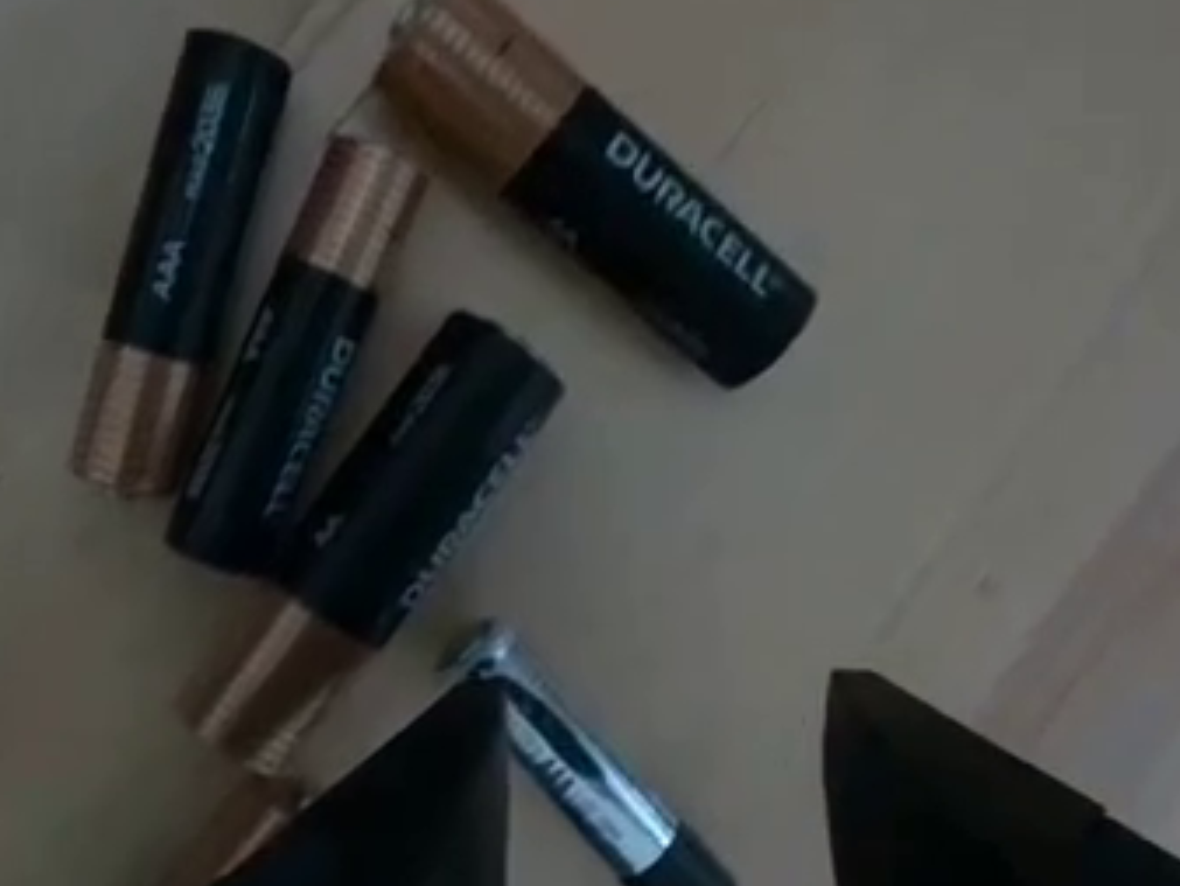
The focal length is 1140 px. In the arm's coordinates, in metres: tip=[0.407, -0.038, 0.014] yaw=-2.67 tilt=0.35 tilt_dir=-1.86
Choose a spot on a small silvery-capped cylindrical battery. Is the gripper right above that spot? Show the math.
Small silvery-capped cylindrical battery: pixel (674, 873)
Going straight down, the gripper lands at: (583, 675)
Offset right in the image ≈ 0.009 m
Offset up in the image ≈ -0.020 m
Image right, in the arm's axes = (cos(yaw), sin(yaw)) = (cos(-2.67), sin(-2.67)) = (-0.891, -0.454)
Image up, in the arm's axes = (-sin(yaw), cos(yaw)) = (0.454, -0.891)
Move = offset right * image right + offset up * image up = 0.009 * (-0.891, -0.454) + (-0.020) * (0.454, -0.891) = (-0.017, 0.014) m
Goal = tip + move = (0.407, -0.038) + (-0.017, 0.014) = (0.390, -0.024) m
Distance to move = sqrt((-0.017)^2 + 0.014^2) = 0.022 m
Lined up (within 0.02 m)? 0.022 >= 0.02, so no
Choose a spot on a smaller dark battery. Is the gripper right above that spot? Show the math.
Smaller dark battery: pixel (253, 460)
Going straight down, the gripper lands at: (583, 675)
Offset right in the image ≈ -0.036 m
Offset up in the image ≈ 0.025 m
Image right, in the arm's axes = (cos(yaw), sin(yaw)) = (cos(-2.67), sin(-2.67)) = (-0.891, -0.454)
Image up, in the arm's axes = (-sin(yaw), cos(yaw)) = (0.454, -0.891)
Move = offset right * image right + offset up * image up = -0.036 * (-0.891, -0.454) + 0.025 * (0.454, -0.891) = (0.043, -0.006) m
Goal = tip + move = (0.407, -0.038) + (0.043, -0.006) = (0.450, -0.044) m
Distance to move = sqrt(0.043^2 + (-0.006)^2) = 0.043 m
Lined up (within 0.02 m)? 0.043 >= 0.02, so no
